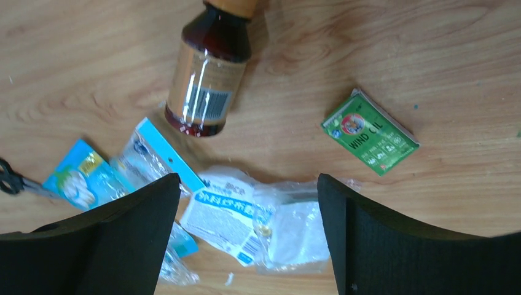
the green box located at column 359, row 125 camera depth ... 6.9 inches
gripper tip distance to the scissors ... 14.5 inches
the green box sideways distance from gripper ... right: 2.9 inches
